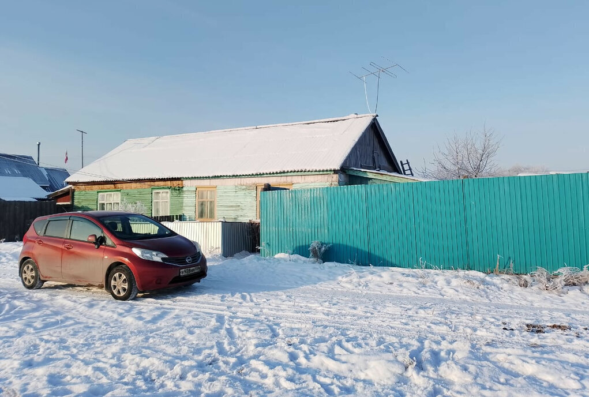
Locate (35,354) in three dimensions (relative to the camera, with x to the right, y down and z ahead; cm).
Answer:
(-286, 172, 454)

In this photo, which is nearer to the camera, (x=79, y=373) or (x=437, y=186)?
(x=79, y=373)

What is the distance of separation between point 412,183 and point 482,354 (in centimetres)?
637

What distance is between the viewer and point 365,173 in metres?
15.2

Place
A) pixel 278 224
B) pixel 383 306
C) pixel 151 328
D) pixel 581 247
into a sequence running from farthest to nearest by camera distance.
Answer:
1. pixel 278 224
2. pixel 581 247
3. pixel 383 306
4. pixel 151 328

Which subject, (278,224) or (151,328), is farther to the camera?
(278,224)

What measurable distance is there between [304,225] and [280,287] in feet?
12.5

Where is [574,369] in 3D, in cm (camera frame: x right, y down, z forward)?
(269, 164, 395)

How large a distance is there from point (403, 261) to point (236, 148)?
12.6 meters

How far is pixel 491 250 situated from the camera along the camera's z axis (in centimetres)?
938

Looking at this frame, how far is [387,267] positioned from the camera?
10.4 m

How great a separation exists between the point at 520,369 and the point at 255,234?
11.9 m

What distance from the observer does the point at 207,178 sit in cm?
1853

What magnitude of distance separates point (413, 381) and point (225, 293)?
4545 mm

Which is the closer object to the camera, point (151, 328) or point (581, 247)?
point (151, 328)

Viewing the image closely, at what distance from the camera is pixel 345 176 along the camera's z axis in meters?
16.3

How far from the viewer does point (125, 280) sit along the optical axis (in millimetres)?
7293

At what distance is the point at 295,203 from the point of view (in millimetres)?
12188

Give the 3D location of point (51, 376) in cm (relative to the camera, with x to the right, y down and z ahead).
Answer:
(-233, 171, 395)

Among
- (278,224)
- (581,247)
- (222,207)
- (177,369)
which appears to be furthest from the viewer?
(222,207)

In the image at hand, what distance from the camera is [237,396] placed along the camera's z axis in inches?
138

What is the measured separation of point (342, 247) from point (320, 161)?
19.7 ft

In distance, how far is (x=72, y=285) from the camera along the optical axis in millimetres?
8805
